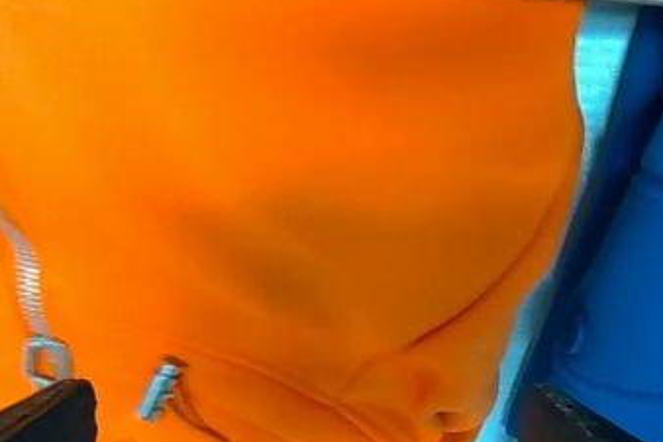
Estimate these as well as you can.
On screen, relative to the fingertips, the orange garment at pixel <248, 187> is higher.
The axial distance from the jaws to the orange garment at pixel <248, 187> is 8.5cm.
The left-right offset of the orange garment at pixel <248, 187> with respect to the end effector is 1.9cm left.
